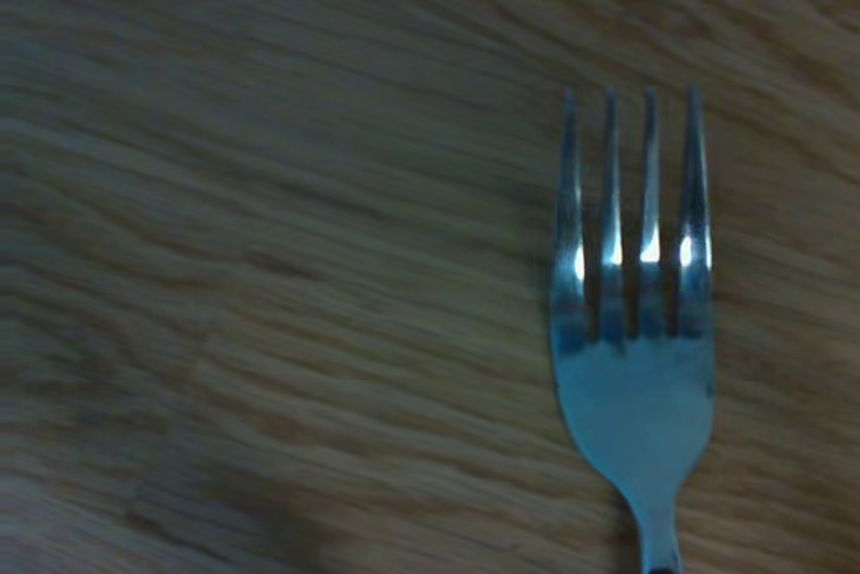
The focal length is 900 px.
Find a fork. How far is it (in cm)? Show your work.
Position in the image: (633, 364)
Edges: (563, 410), (712, 406)
Size in pixels = √((712 - 563)² + (410 - 406)²) = 149 px
True size ≈ 2.5 cm
Distance from the camera = focal length · true size / size in pixels = 900 · 2.5 / 149 = 15.1 cm
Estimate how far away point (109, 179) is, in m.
0.16
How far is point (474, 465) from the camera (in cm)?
15.5
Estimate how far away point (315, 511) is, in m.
0.15
